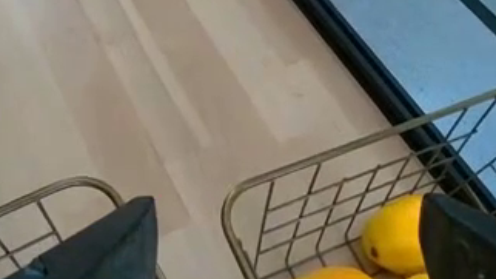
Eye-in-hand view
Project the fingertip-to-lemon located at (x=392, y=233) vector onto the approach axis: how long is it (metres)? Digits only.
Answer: 0.195
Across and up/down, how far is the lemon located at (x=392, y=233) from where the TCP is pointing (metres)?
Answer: right by 0.095 and down by 0.123
